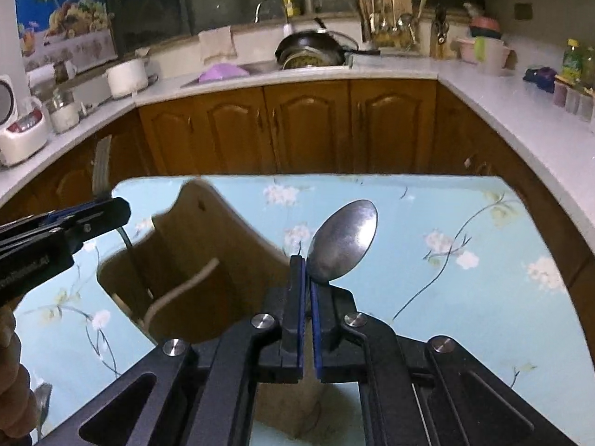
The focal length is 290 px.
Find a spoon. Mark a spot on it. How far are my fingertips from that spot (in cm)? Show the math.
Where the fingertips would meet: at (305, 268), depth ≈ 12.9 cm
Spoon: at (342, 241), depth ≈ 10.4 cm
Ahead = object depth − fingertip depth = 10.4 − 12.9 = -2.5 cm
Right of the fingertips ≈ 1.4 cm
Down from the fingertips ≈ -1.8 cm
Distance = √(ahead² + right² + down²) = √((-2.5)² + 1.4² + (-1.8)²) = 3.4 cm
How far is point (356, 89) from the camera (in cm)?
107.3
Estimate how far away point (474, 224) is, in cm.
33.7
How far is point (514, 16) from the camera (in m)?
0.969
